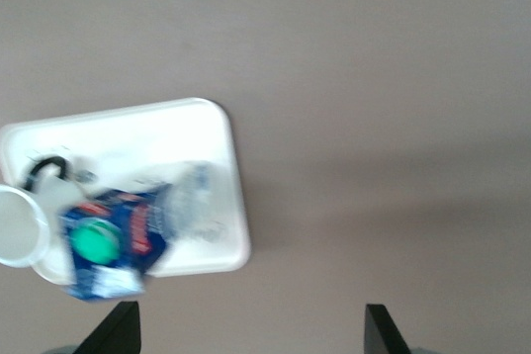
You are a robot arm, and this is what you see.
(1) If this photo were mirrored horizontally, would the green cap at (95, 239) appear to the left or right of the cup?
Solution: Left.
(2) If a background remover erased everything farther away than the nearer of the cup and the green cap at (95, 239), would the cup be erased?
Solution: Yes.
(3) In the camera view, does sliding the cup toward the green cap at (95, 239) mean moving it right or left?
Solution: Right.
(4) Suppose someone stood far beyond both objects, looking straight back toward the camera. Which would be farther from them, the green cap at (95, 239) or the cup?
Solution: The green cap.
